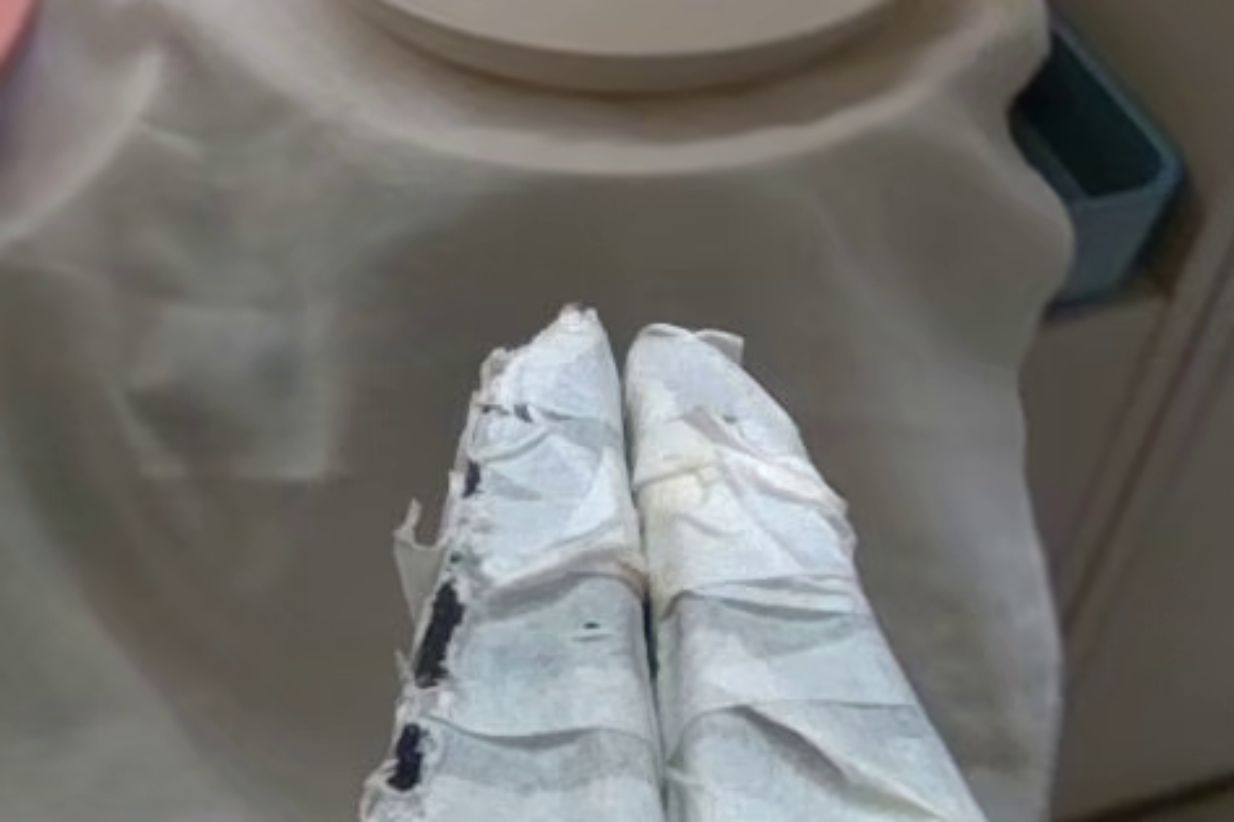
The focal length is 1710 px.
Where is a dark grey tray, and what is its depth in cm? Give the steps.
Pixel: (1099, 157)
Endpoints: (1065, 25), (1130, 277)
Size in pixels = √((1130 − 1065)² + (277 − 25)²) = 260 px
True size ≈ 8.5 cm
Distance = focal length × true size / size in pixels = 1710 × 8.5 / 260 = 55.9 cm
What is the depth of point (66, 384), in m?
0.432
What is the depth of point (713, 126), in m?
0.444
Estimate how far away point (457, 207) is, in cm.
43.4
